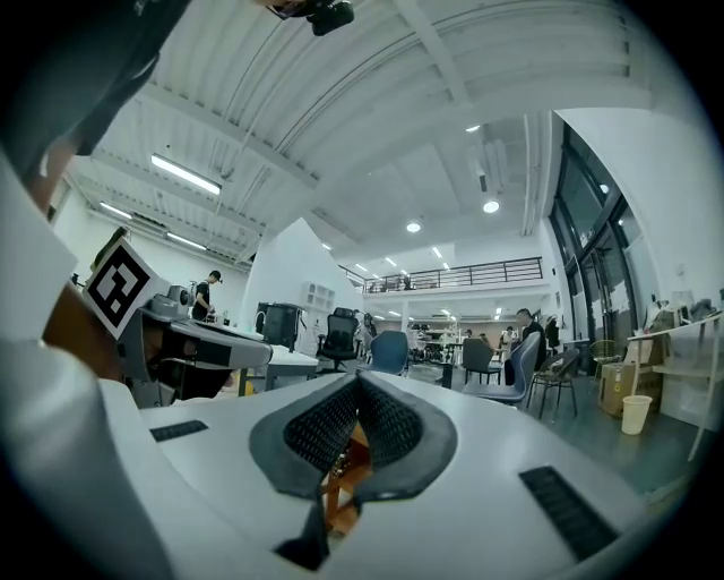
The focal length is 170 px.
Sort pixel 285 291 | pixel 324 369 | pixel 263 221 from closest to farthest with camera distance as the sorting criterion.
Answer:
1. pixel 324 369
2. pixel 263 221
3. pixel 285 291

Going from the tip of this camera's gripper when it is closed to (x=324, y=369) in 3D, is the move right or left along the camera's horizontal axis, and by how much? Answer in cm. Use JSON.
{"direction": "left", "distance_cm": 57.0}

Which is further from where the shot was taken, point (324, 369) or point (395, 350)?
point (324, 369)

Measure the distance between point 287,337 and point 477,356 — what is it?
276.1 cm

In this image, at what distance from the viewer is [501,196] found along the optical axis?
13.401ft

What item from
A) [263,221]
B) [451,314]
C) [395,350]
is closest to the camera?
[395,350]

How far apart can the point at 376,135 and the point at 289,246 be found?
3193 mm

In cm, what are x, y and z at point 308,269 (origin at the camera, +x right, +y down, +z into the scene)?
(-139.9, -47.0, 439.4)

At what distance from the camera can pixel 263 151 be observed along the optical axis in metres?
1.464

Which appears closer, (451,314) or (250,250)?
(250,250)

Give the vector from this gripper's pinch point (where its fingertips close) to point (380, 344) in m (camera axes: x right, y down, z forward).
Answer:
(0.223, 0.592, 1.727)

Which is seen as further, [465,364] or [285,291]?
[285,291]

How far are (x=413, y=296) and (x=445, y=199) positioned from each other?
3.737 m

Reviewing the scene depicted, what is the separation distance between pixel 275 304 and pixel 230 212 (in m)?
2.060

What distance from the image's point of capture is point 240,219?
2.873 metres

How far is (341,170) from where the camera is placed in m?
1.768

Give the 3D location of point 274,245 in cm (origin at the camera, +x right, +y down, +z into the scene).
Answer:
(-177.8, -85.1, 323.4)

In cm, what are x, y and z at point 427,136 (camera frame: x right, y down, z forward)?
(58.4, -133.2, 117.0)

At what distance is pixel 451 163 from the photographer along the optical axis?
3811 millimetres

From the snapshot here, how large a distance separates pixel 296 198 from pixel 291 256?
1.876 m

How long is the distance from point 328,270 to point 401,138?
4.113 m

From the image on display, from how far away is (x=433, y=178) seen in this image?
14.556 feet

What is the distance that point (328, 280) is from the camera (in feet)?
16.343

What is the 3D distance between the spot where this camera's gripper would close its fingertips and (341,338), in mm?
2700

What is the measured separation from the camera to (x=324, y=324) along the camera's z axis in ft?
15.134

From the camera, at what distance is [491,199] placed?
4.392m

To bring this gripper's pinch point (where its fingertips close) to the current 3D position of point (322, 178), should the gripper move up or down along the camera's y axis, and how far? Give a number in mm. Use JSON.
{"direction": "up", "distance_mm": 1462}
